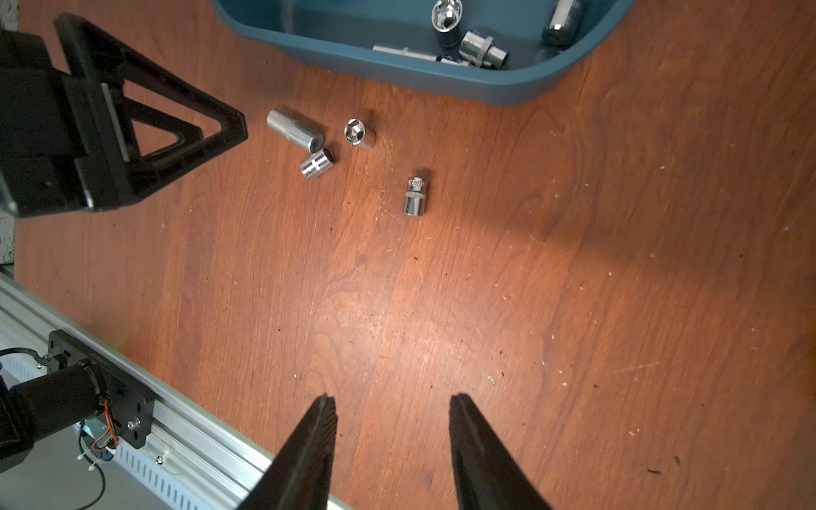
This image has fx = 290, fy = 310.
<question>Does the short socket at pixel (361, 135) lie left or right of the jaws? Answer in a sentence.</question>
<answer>Horizontally, the short socket at pixel (361, 135) is offset from the gripper to the left.</answer>
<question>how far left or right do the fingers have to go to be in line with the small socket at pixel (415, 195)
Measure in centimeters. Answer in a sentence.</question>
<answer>The lateral offset of the small socket at pixel (415, 195) from the gripper fingertips is 1.1 cm right.</answer>
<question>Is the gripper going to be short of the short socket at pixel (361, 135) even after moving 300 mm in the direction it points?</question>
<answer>No</answer>
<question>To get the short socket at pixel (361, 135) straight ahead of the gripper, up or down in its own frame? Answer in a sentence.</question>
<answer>For pointing at the short socket at pixel (361, 135), the required vertical shift in the tool frame is up.</answer>
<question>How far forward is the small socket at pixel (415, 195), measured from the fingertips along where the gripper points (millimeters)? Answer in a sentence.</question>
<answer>The small socket at pixel (415, 195) lies ahead of the gripper tips, along the gripper axis, by 131 mm.</answer>
